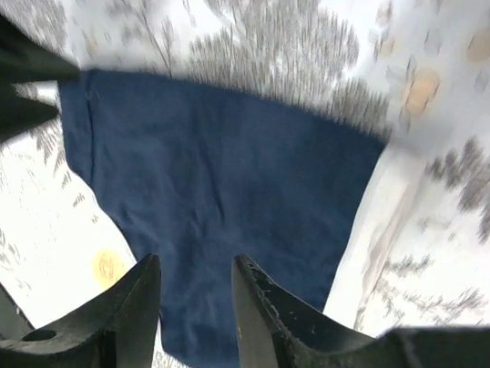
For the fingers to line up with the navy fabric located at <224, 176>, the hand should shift 1.6 cm to the right.
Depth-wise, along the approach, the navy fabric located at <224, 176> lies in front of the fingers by 7.8 cm.
